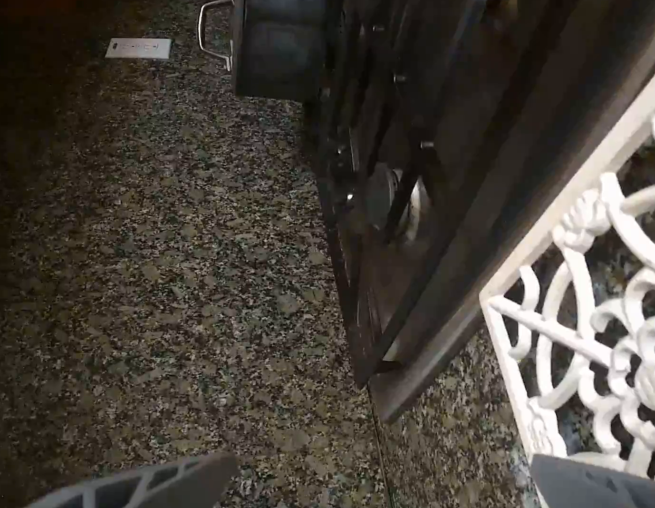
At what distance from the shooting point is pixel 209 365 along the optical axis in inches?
19.80

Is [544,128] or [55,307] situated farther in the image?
[55,307]

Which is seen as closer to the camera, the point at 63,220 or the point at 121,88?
the point at 63,220

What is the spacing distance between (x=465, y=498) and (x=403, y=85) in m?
0.295

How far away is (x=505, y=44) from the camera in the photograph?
0.241 metres

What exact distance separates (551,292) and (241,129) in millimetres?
664

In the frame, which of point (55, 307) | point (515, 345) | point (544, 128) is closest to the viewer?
point (544, 128)

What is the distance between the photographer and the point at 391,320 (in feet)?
1.126

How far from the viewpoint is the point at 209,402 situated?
47.6cm

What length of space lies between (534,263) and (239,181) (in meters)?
0.547

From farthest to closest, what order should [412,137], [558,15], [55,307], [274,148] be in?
1. [274,148]
2. [55,307]
3. [412,137]
4. [558,15]

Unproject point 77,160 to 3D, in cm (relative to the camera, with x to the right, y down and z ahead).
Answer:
(-35.6, -13.9, 67.4)

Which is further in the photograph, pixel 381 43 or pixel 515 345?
pixel 381 43

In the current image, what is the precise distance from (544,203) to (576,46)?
6.8cm

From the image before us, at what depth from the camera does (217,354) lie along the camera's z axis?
51.4 centimetres

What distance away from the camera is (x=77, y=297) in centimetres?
53.3

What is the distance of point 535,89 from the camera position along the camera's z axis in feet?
0.607

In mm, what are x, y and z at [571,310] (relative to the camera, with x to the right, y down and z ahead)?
(102, 21, 181)

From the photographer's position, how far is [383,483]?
1.446 feet

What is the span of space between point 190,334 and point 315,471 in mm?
209

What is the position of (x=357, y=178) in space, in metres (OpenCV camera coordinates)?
(0.028, -0.073, 0.452)

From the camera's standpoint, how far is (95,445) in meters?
0.429

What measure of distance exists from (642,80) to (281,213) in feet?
1.773
